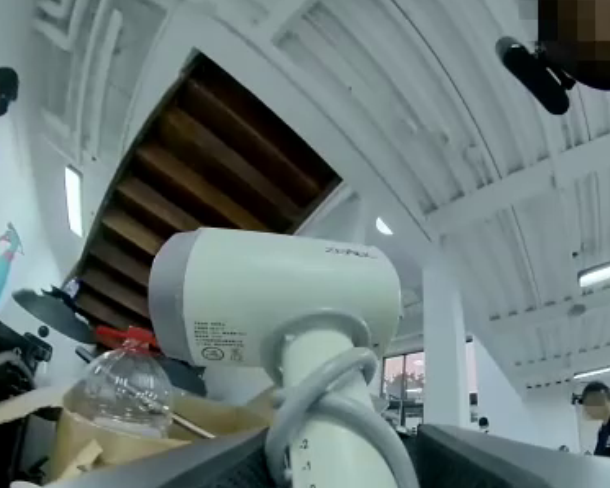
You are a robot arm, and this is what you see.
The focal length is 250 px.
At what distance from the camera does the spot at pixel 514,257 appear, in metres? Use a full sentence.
Relative to the camera, the spot at pixel 514,257 sits at a depth of 1.88 m.
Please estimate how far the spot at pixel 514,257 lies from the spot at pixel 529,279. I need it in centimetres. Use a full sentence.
The distance of the spot at pixel 514,257 from the spot at pixel 529,279 is about 38 cm.
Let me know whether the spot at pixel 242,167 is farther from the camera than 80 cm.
yes
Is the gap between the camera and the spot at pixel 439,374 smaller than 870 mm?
no
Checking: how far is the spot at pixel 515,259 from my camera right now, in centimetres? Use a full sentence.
Looking through the camera, the spot at pixel 515,259 is about 188 cm away.
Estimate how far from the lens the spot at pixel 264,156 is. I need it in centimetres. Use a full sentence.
The depth of the spot at pixel 264,156 is 174 cm.
